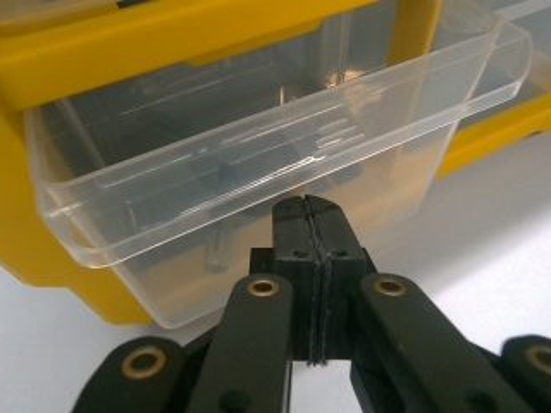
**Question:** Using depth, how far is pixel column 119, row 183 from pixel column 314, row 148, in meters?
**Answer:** 0.042 m

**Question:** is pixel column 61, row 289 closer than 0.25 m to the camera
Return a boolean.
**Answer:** true

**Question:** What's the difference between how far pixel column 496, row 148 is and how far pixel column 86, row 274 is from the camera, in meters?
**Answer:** 0.089 m

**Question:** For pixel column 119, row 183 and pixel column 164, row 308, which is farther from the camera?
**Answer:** pixel column 164, row 308

